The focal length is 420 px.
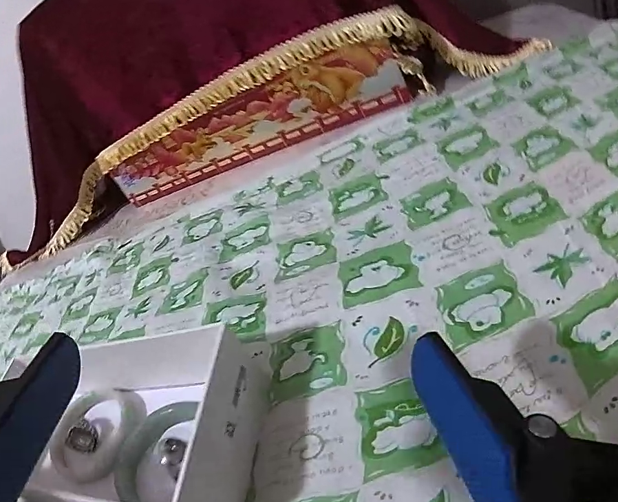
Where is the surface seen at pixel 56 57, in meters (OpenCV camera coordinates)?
(-0.304, -0.237, 0.411)

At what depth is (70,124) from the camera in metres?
0.48

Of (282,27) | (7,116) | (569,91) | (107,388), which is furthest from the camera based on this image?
(7,116)

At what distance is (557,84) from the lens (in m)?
0.31

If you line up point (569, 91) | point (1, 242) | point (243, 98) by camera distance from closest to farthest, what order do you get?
point (569, 91) → point (243, 98) → point (1, 242)

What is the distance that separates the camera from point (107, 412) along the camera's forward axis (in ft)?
0.76

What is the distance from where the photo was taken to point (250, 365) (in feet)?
0.66

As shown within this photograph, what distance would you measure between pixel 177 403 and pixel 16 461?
0.498 ft

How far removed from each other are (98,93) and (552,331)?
502 millimetres

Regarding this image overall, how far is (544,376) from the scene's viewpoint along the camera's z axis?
149 mm

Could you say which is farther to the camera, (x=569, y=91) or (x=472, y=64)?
(x=472, y=64)

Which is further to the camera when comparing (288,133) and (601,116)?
(288,133)

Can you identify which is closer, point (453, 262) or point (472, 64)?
point (453, 262)

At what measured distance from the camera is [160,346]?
206 mm

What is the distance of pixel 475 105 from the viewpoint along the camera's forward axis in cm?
33.8

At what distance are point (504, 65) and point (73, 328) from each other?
50.7cm

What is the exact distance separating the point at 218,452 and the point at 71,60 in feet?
1.55

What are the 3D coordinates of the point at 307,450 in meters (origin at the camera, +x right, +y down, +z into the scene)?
(0.002, 0.086, 0.170)

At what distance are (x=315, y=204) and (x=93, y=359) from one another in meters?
0.20

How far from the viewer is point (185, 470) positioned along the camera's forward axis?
0.439 ft

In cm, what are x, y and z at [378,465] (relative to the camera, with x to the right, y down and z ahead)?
(3.0, 8.5, 15.2)

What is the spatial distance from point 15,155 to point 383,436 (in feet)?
3.19

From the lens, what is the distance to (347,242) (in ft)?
0.91
